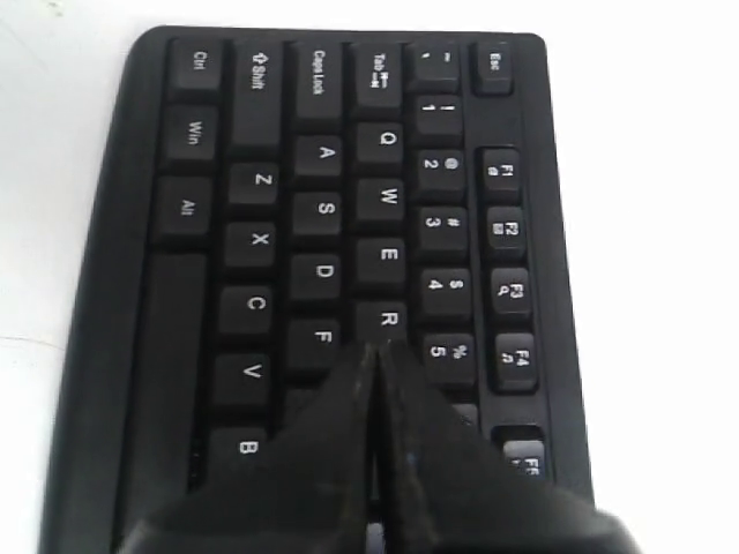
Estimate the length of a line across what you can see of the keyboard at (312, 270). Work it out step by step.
Actual size: about 14.1 cm
Edges: (77, 296), (564, 244)
Size in pixels = sqrt((564 - 77)^2 + (296 - 244)^2) = 490 px
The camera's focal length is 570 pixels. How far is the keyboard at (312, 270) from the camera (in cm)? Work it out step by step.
Depth = focal length * actual size / size in pixels = 570 * 14.1 / 490 = 16.4 cm
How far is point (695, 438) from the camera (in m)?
0.173
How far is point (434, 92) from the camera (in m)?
0.181
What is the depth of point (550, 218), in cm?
17.1
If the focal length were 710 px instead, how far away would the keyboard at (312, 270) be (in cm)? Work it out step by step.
Depth = focal length * actual size / size in pixels = 710 * 14.1 / 490 = 20.4 cm
